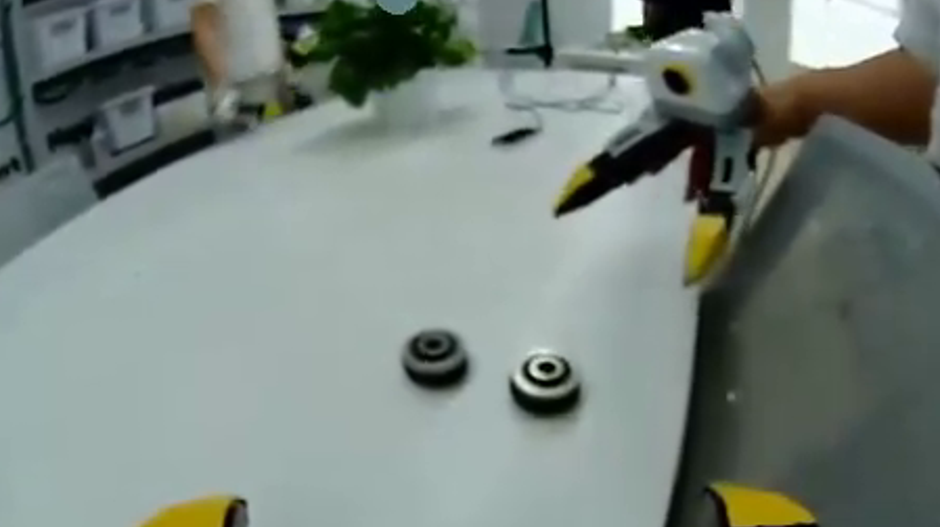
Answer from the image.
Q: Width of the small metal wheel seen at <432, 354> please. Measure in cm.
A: Probably around 4 cm.
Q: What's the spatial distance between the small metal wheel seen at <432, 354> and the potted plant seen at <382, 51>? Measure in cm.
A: Somewhere around 73 cm.
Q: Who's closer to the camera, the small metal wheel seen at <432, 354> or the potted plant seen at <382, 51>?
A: Pretty sure it's the small metal wheel.
